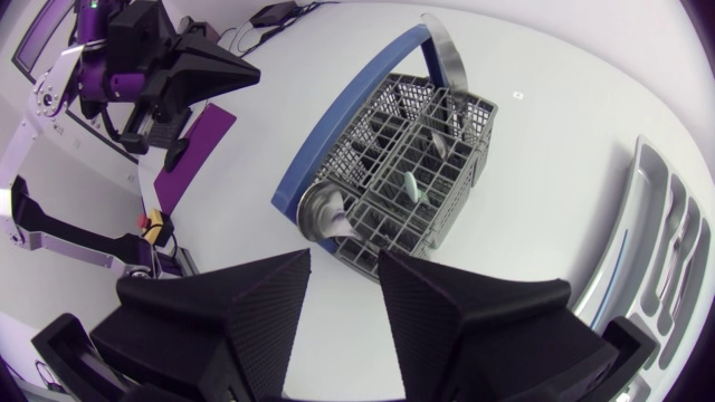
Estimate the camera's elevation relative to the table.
About 33.0 cm.

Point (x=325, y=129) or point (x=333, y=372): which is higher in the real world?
Point (x=325, y=129).

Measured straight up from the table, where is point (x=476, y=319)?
About 26.8 cm.

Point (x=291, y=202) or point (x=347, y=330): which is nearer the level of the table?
Point (x=347, y=330).

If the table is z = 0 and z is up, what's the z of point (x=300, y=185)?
About 21.1 cm.

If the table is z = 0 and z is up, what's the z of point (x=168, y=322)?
About 29.4 cm.

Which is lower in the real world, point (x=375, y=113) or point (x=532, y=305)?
Point (x=375, y=113).

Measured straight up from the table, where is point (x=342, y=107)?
About 21.9 cm.

